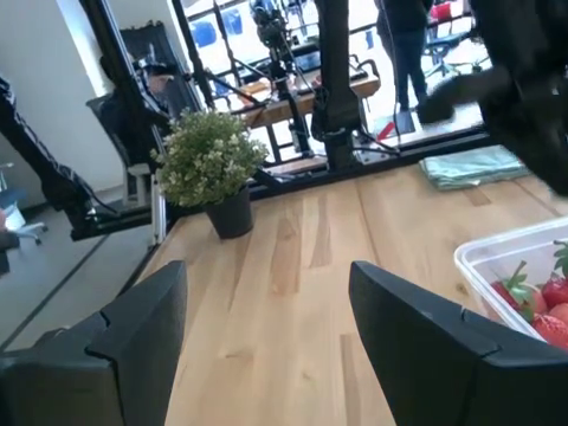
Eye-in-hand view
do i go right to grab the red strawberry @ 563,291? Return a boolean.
True
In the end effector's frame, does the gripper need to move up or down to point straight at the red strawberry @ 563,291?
Down.
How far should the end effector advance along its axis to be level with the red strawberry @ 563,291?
17.3cm.
